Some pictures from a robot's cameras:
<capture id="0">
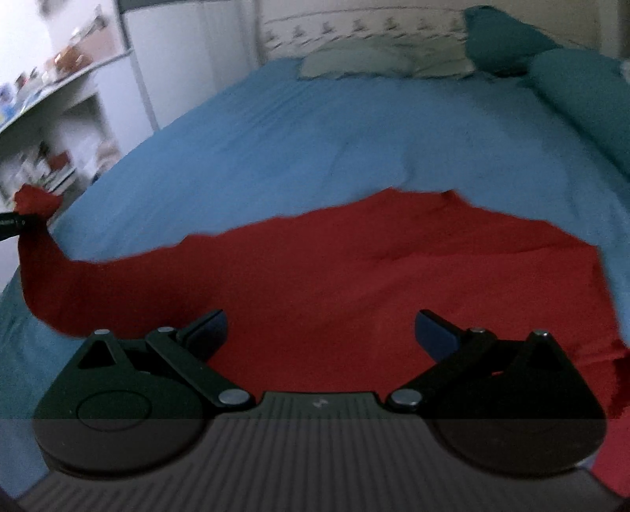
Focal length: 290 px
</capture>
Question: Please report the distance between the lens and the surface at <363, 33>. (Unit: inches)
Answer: 41.0 in

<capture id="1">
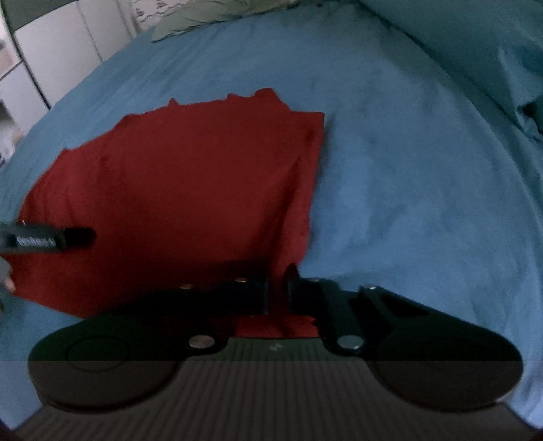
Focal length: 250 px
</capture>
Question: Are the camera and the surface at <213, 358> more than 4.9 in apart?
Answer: no

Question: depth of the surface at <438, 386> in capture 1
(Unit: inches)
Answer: 1.6 in

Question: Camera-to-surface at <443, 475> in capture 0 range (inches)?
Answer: 1.5 in

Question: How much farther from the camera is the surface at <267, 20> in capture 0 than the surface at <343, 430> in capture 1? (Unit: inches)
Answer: 41.7 in

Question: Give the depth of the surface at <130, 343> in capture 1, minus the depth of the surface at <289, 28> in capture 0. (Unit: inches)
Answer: -41.3 in

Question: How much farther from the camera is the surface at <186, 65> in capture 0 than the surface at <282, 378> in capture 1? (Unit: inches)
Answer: 33.2 in

